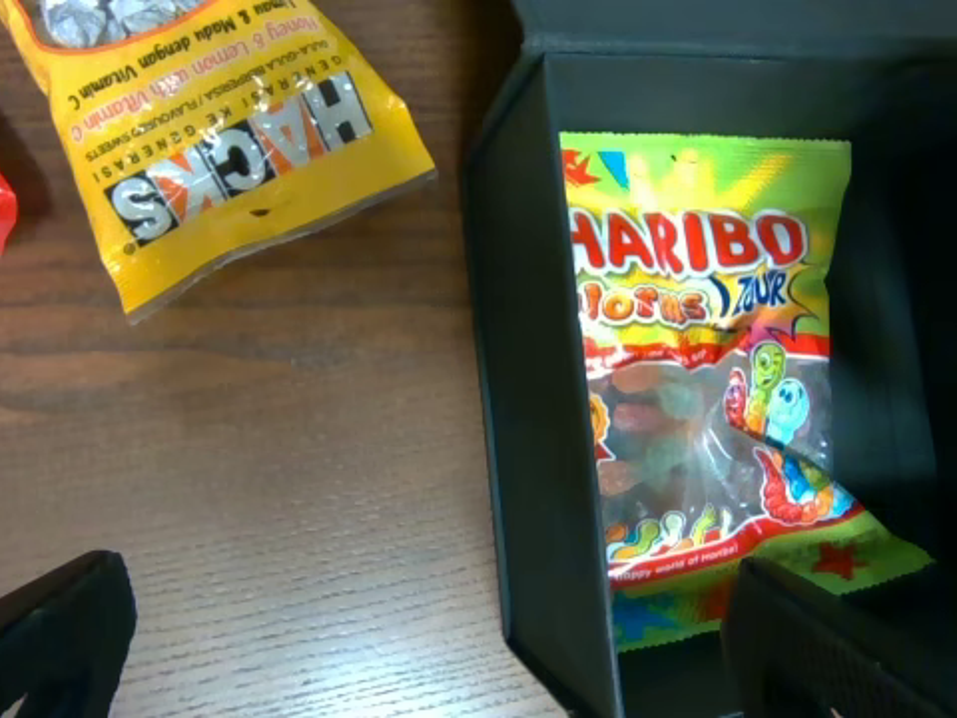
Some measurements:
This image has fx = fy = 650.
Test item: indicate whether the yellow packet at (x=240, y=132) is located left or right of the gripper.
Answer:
From what I can see, left.
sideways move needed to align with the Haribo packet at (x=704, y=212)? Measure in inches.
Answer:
Looks like 4.1 in to the right.
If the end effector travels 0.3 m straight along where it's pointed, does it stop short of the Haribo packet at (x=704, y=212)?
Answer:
No.
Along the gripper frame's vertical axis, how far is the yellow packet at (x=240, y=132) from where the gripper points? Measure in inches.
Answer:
It's 1.8 in up in the gripper's frame.
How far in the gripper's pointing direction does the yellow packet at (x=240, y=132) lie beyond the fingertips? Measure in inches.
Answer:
I'd say 5.9 in.
